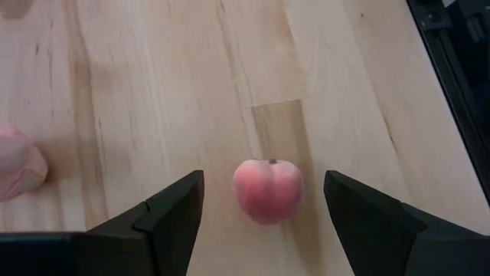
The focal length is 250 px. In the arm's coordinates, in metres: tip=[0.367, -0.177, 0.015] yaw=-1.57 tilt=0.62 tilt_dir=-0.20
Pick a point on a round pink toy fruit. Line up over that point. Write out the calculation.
Round pink toy fruit: at (268, 179)
Spot straight below the gripper: (267, 184)
Offset right in the picture ≈ 0.000 m
Offset up in the picture ≈ 0.002 m
Picture right, in the arm's axes = (cos(yaw), sin(yaw)) = (cos(-1.57), sin(-1.57)) = (0.001, -1.000)
Picture up, in the arm's axes = (-sin(yaw), cos(yaw)) = (1.000, 0.001)
Move = offset right * picture right + offset up * picture up = 0.000 * (0.001, -1.000) + 0.002 * (1.000, 0.001) = (0.002, 0.000) m
Target = tip + move = (0.367, -0.177) + (0.002, 0.000) = (0.369, -0.177) m
Length of the move = sqrt(0.002^2 + 0.000^2) = 0.002 m
Already lined up (within 0.02 m)? 0.002 < 0.02, so yes
